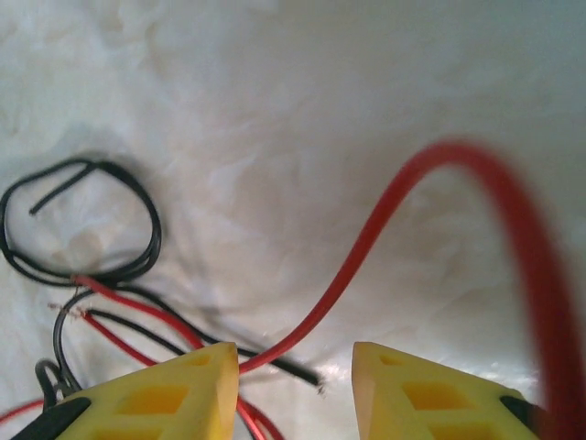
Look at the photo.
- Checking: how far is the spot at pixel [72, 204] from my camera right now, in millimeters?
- 173 millimeters
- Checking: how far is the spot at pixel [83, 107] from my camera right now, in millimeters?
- 161 millimeters
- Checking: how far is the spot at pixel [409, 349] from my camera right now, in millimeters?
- 117 millimeters
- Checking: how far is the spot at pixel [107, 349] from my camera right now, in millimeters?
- 179 millimeters
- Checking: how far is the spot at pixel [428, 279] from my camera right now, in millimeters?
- 112 millimeters
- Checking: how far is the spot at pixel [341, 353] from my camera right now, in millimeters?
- 127 millimeters
